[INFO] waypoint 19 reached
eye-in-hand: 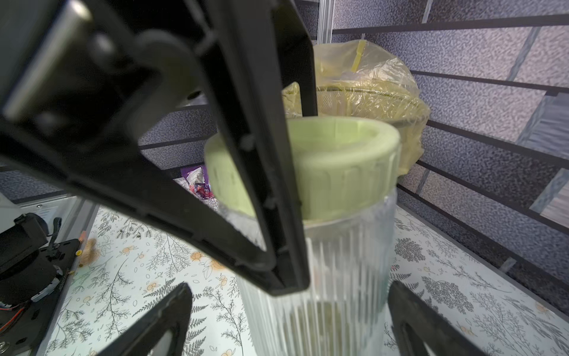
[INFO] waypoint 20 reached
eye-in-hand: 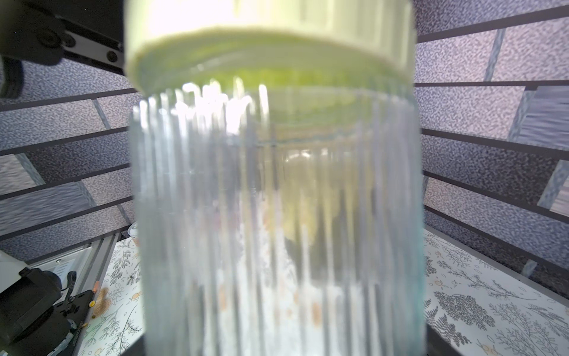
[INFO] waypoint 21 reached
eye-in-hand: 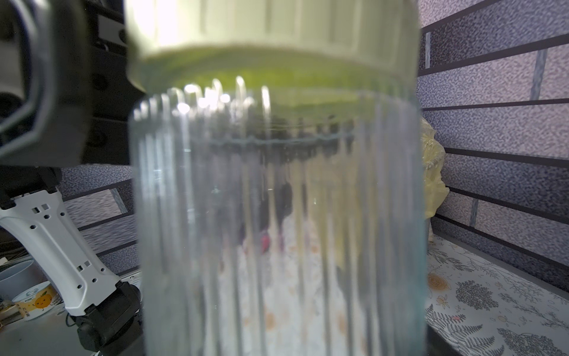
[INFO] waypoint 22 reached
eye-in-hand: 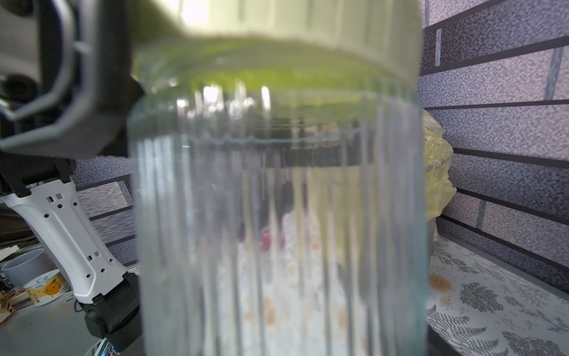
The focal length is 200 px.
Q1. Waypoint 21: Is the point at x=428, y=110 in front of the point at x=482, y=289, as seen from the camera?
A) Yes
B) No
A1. B

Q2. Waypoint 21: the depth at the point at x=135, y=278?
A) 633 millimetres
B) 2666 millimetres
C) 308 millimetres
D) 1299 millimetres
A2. A

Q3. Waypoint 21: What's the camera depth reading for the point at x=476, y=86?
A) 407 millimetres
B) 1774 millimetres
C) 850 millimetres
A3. A

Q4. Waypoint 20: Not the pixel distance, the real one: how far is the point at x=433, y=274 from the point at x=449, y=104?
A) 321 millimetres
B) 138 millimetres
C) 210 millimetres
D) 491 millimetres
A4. A

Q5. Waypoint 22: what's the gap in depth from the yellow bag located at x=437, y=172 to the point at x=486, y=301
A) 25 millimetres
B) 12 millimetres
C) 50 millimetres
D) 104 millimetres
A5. D

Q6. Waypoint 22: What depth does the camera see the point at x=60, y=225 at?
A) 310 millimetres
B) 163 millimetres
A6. A

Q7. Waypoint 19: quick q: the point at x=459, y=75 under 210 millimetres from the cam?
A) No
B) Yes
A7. A

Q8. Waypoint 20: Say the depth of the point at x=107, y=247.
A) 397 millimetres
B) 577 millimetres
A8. B

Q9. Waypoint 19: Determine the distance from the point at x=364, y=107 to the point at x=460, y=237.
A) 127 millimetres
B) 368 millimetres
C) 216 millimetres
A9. B

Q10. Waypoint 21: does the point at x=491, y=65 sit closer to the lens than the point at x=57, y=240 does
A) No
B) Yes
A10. A

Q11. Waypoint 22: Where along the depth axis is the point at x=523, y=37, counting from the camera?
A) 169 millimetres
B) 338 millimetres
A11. B

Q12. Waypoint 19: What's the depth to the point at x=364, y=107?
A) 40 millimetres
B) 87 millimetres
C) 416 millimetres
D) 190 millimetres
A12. C

